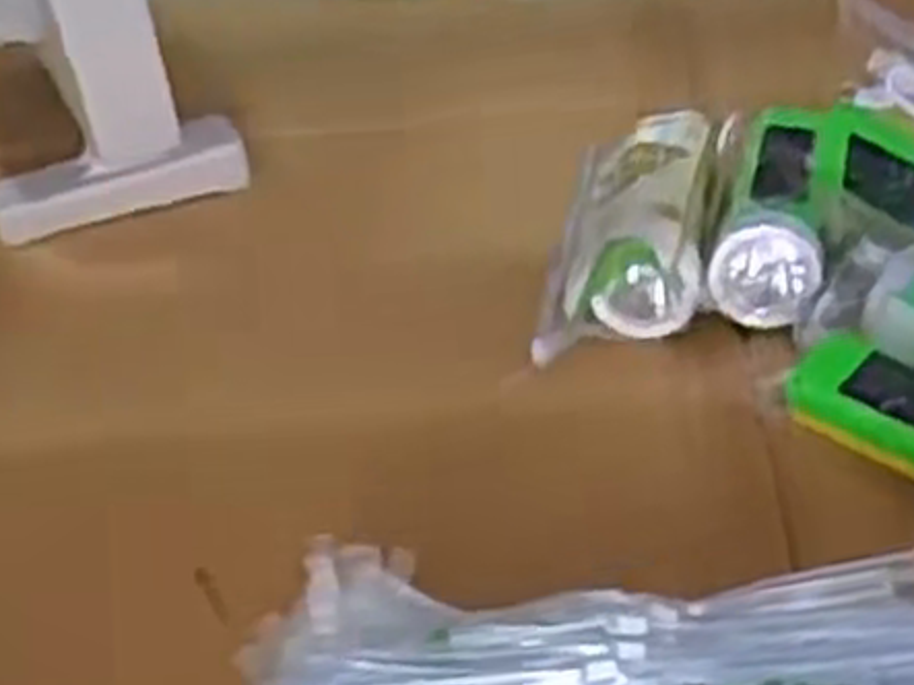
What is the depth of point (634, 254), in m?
0.775
